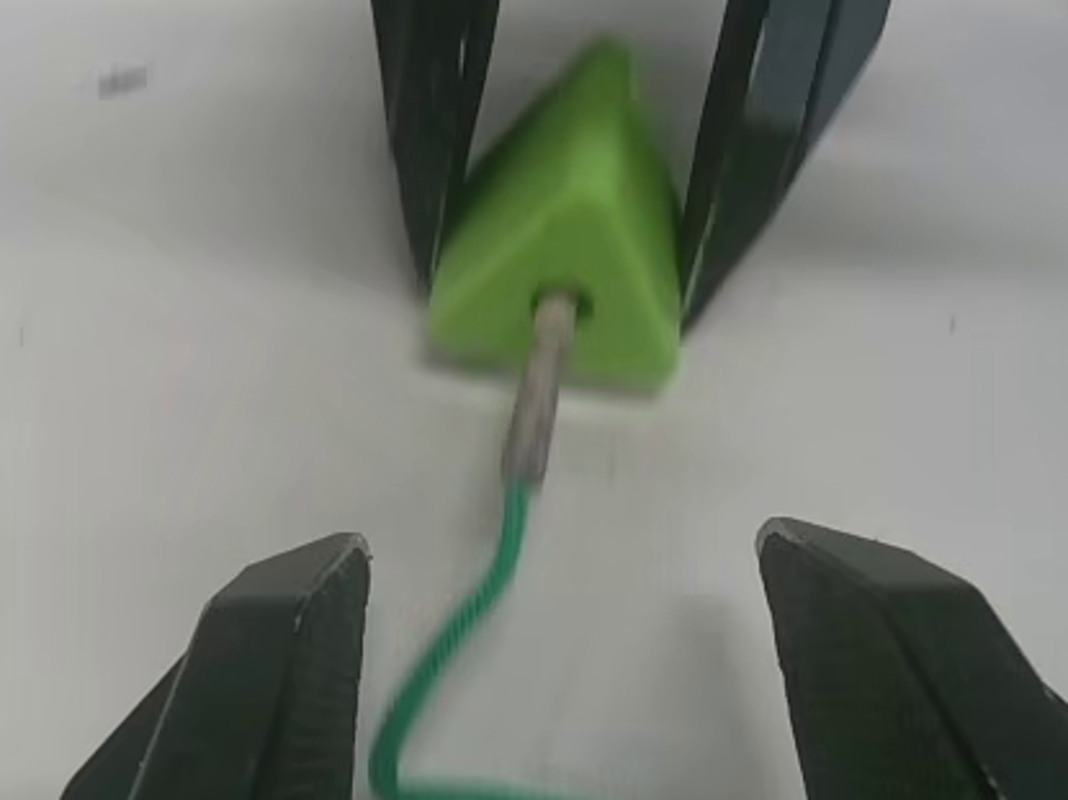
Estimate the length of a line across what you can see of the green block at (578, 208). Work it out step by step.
Physical size ≈ 2.5 cm
Opposite edges: (470, 189), (675, 225)
Size in pixels = sqrt((675 - 470)^2 + (225 - 189)^2) = 208 px
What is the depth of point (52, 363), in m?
0.121
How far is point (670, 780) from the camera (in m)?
0.100
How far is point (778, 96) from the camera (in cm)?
10.9
